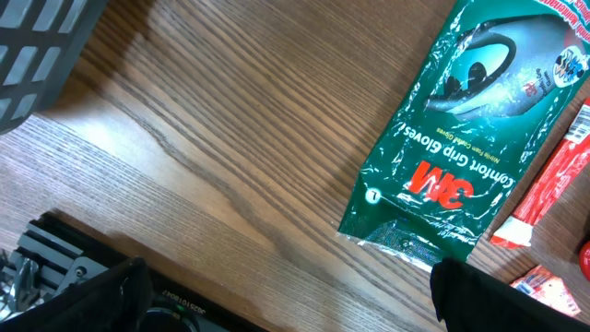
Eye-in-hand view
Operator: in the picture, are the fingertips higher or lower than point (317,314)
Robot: In the picture, the fingertips appear higher than point (317,314).
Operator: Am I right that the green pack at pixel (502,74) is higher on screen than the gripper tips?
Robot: Yes.
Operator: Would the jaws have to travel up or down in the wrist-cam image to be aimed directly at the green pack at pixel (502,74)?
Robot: In my own camera frame, to point at the green pack at pixel (502,74) I have to go up.
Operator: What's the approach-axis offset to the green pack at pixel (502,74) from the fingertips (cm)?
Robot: Measured along the approach axis, the fingertips are short of the green pack at pixel (502,74) by 17.4 centimeters.
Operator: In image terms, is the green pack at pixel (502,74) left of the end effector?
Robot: No.
